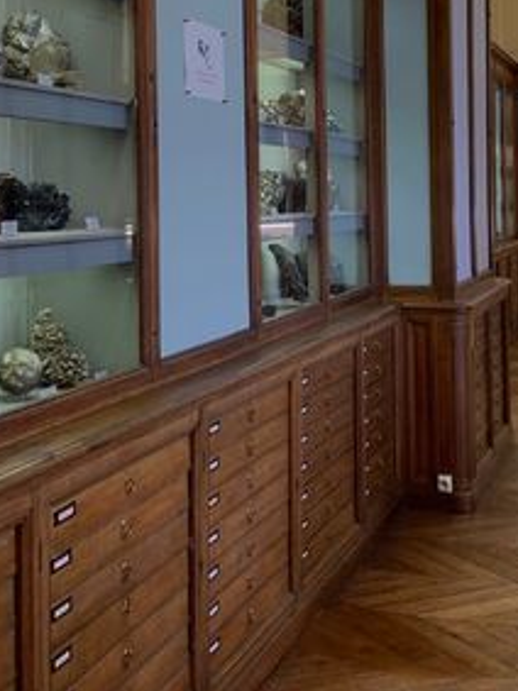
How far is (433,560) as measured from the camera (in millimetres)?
5080

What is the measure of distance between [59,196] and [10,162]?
0.21 metres

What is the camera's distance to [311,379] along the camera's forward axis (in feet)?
14.0

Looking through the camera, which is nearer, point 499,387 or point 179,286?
point 179,286

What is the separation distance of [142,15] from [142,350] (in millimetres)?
891

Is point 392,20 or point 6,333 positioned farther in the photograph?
point 392,20

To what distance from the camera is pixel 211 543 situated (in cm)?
336

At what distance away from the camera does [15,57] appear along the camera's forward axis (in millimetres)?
2695

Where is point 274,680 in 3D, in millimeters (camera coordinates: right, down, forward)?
(53, 1050, 3882)

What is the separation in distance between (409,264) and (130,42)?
9.63 feet

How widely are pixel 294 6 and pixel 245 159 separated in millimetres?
1074

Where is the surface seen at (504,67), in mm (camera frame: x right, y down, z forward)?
(2474, -2799, 11617)

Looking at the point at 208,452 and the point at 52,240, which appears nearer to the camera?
the point at 52,240

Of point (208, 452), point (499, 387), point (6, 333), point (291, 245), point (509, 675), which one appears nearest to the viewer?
point (6, 333)

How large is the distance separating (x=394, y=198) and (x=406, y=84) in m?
0.57

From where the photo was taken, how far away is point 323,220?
4.86 meters

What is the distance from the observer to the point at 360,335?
191 inches

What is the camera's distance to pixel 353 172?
5.55 metres

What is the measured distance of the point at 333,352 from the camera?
4493 millimetres

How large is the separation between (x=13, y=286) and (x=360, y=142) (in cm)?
319

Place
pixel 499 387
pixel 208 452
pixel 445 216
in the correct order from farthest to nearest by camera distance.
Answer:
pixel 499 387
pixel 445 216
pixel 208 452

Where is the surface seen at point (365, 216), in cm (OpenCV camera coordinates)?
(51, -62, 565)

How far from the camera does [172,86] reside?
10.8 feet
